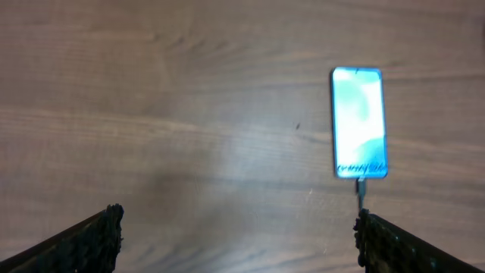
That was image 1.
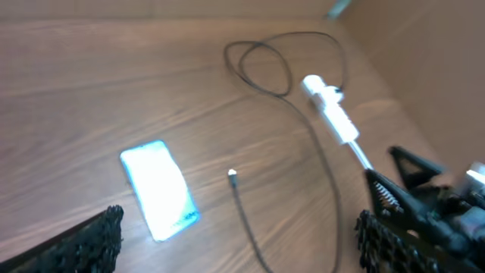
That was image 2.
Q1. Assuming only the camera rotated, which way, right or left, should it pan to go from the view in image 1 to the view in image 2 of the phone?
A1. right

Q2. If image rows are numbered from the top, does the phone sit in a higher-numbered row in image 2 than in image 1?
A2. yes

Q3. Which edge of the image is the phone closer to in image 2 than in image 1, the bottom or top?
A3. bottom

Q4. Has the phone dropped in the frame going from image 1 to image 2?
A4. yes

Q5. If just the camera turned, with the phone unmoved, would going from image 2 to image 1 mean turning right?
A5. no

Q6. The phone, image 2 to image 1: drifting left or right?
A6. right

